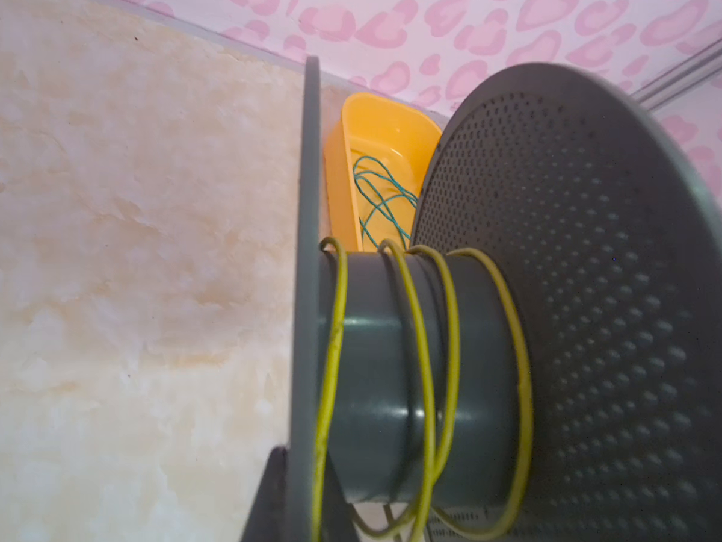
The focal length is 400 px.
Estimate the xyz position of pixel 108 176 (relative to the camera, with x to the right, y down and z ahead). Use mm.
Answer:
(-230, -80, 331)

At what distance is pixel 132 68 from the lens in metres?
0.374

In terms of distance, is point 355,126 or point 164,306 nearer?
point 164,306

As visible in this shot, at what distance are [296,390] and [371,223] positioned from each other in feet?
1.425

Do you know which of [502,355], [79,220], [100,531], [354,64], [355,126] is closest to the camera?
[502,355]

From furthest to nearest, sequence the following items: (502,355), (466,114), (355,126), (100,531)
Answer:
(355,126) > (100,531) > (466,114) > (502,355)

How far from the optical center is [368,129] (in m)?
0.516

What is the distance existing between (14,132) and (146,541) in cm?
32.1

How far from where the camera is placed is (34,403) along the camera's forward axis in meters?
0.259

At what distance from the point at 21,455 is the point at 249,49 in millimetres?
456

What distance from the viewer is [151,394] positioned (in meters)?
0.305

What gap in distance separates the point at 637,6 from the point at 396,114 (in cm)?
35.3

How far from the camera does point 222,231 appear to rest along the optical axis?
38.2cm

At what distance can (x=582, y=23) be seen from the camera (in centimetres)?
58.3

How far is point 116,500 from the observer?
0.274 metres

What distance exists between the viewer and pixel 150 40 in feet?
1.302

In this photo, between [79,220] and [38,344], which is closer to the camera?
[38,344]

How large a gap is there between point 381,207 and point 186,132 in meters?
0.245

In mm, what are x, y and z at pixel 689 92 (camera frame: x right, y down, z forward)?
(504, -266, 709)

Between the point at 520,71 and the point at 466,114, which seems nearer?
the point at 520,71

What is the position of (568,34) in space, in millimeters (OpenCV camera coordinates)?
(282, -310, 596)

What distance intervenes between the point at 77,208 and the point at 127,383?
145mm

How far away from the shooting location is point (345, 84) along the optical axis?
57.5cm
